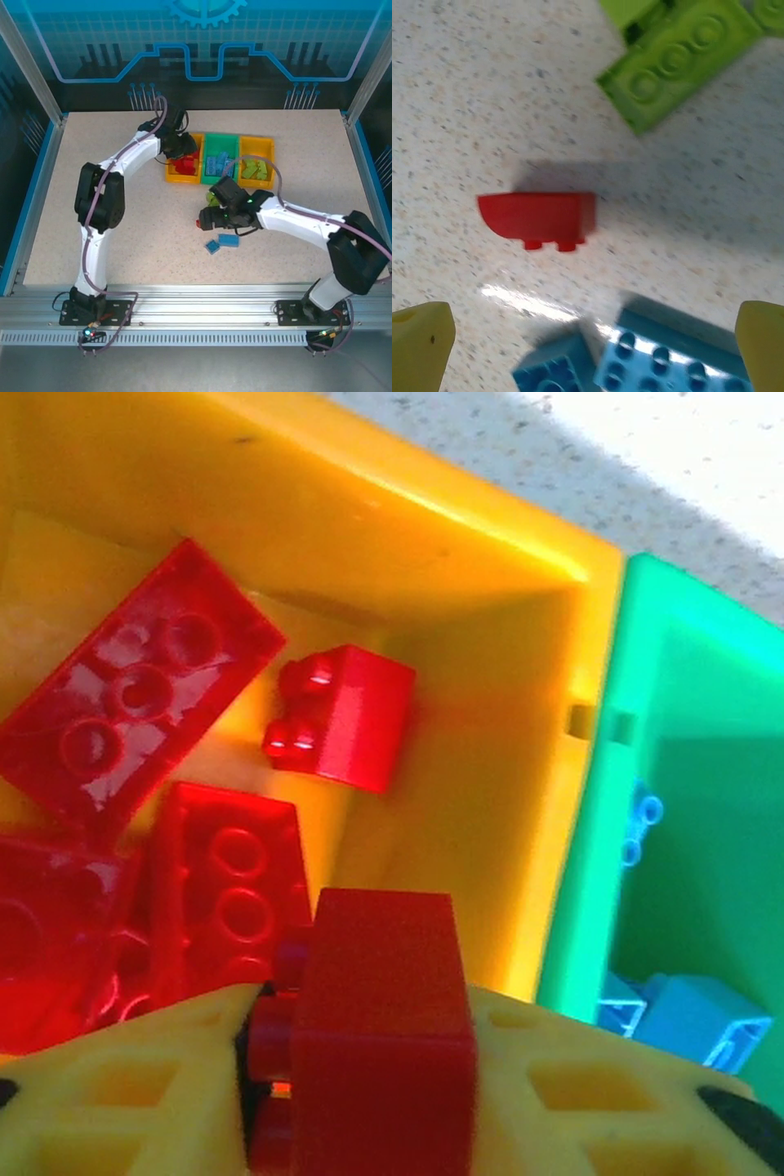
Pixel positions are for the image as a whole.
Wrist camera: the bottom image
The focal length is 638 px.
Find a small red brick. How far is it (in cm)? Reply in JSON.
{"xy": [379, 1021], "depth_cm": 6.7}
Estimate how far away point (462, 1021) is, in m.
0.067
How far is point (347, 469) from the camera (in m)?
0.097
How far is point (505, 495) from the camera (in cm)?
10.9
